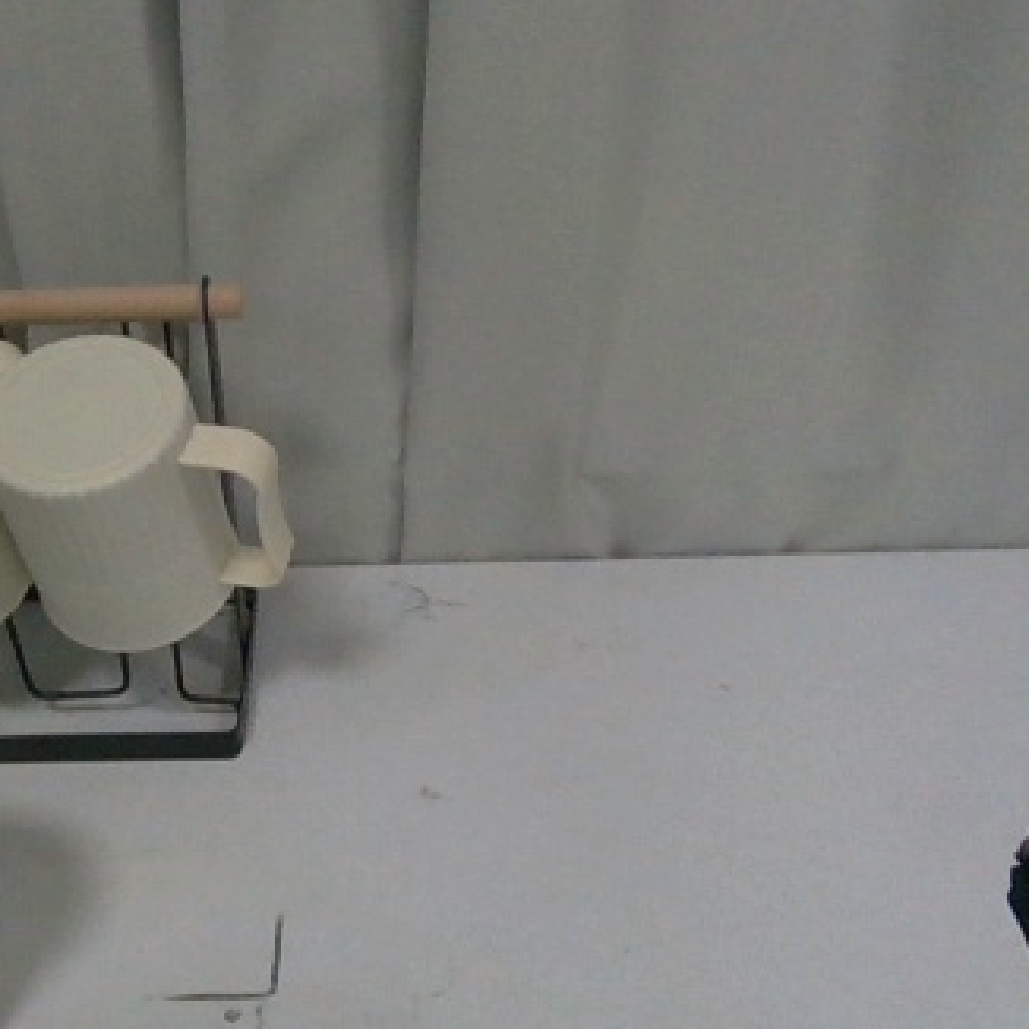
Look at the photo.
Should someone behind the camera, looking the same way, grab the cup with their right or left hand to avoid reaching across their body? left
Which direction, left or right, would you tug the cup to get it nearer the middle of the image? right
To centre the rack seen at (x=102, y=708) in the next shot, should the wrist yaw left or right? left
